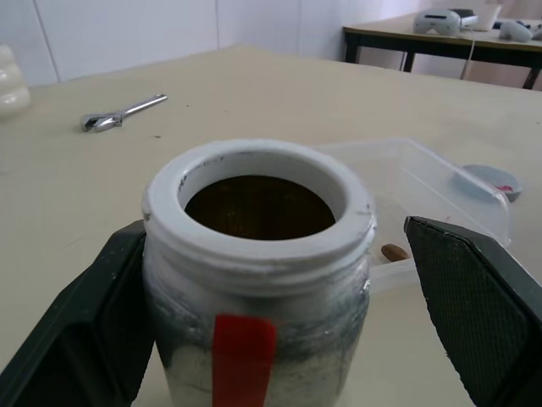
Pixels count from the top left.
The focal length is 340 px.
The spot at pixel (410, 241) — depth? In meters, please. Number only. 0.096
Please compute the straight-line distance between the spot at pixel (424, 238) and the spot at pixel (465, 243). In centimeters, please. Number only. 1.6
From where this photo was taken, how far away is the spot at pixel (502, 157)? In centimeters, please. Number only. 36.2
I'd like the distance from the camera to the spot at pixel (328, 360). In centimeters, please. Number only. 6.6
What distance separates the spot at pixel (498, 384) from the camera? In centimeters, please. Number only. 6.2
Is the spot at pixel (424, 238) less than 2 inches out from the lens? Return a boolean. false
